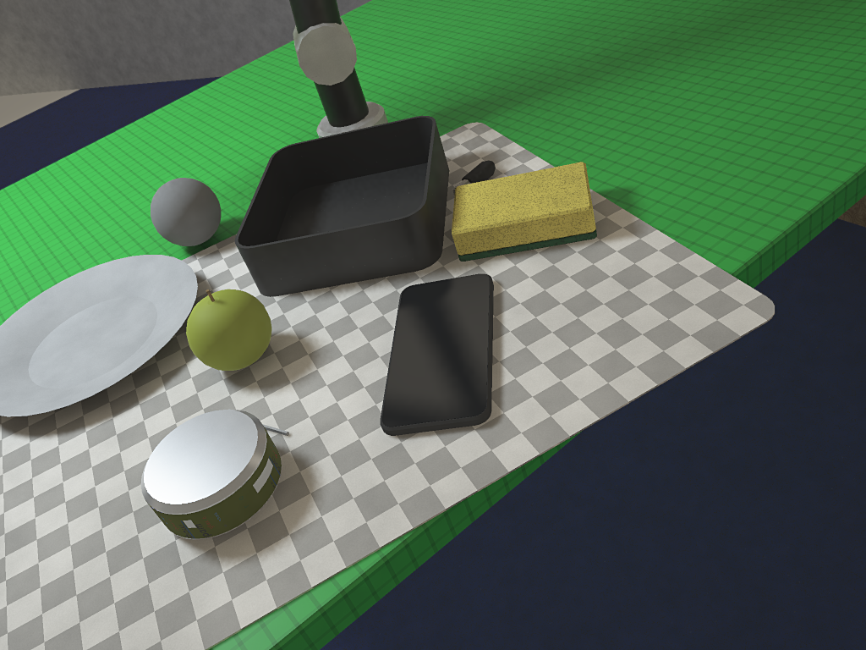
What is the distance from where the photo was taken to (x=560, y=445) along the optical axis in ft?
1.694

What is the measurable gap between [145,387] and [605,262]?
377 mm

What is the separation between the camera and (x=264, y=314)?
609mm

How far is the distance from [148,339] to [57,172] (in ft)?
1.646

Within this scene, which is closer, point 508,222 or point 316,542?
point 316,542

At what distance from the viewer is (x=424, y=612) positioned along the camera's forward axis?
1.490 metres

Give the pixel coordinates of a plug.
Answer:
[478, 173]

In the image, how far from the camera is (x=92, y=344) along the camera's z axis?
0.702 meters

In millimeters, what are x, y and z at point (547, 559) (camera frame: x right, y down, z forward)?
(217, 444, 1507)

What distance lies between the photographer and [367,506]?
0.487m

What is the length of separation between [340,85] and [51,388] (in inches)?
15.76

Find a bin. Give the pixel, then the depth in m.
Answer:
[347,198], 0.784 m

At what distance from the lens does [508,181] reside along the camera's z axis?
0.675m

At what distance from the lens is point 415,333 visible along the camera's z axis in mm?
588

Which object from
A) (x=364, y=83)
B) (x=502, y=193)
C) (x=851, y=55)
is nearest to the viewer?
(x=502, y=193)

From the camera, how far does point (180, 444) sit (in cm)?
52.1

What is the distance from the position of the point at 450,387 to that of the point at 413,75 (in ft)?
1.885

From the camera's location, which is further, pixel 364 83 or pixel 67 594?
pixel 364 83

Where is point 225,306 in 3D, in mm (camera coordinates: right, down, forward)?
(-154, -14, 592)
